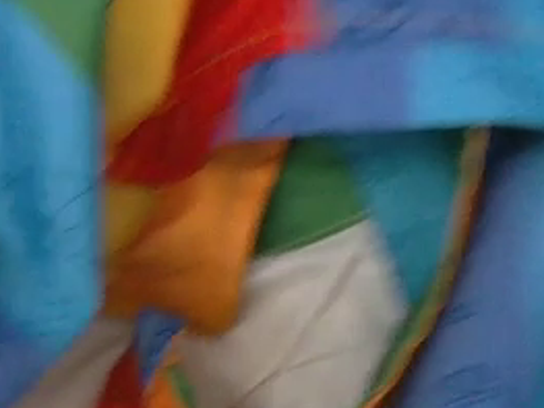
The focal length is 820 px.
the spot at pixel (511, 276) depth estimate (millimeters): 209
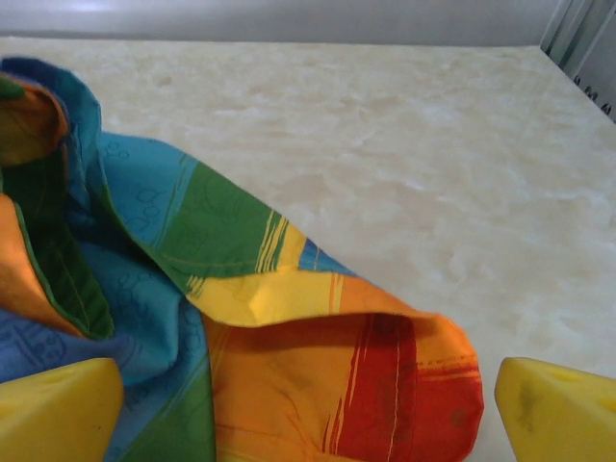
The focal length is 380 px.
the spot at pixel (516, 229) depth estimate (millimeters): 222
